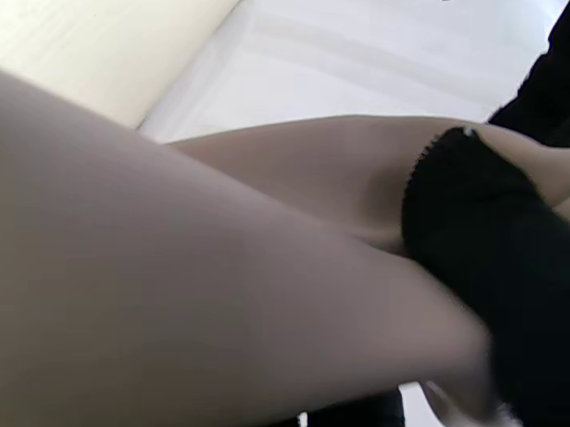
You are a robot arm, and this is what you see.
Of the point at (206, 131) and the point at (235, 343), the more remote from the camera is the point at (206, 131).
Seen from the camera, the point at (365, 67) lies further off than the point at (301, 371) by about 574 mm.
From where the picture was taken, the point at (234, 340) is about 65 mm away.
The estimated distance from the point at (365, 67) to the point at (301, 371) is 631 mm.
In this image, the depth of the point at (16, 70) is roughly 298 mm.
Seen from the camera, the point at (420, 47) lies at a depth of 668 mm.
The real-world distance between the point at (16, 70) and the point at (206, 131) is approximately 282 mm.
